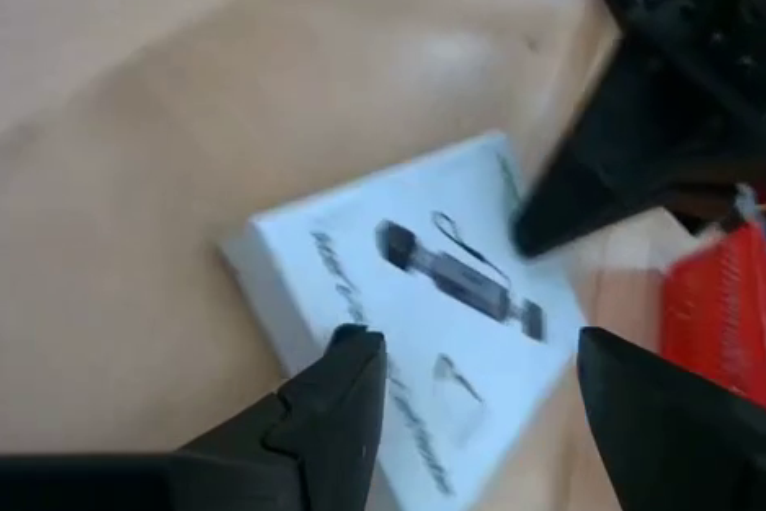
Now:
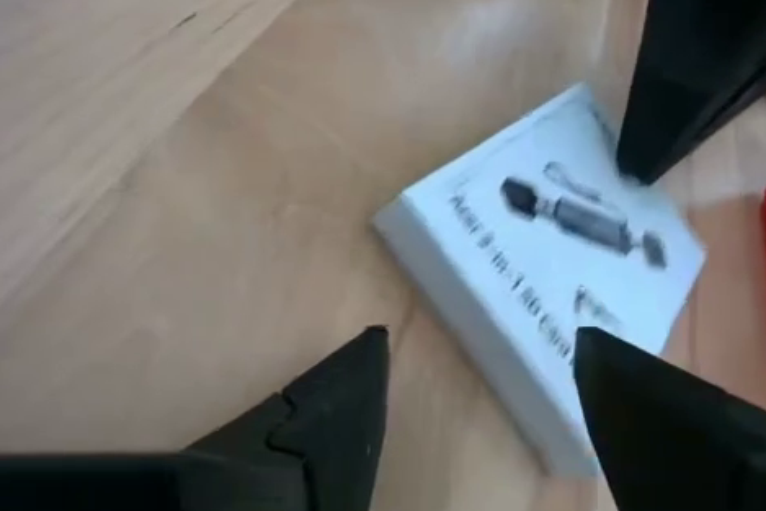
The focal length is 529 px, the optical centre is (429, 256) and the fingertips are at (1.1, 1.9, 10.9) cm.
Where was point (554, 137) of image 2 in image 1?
[450, 184]
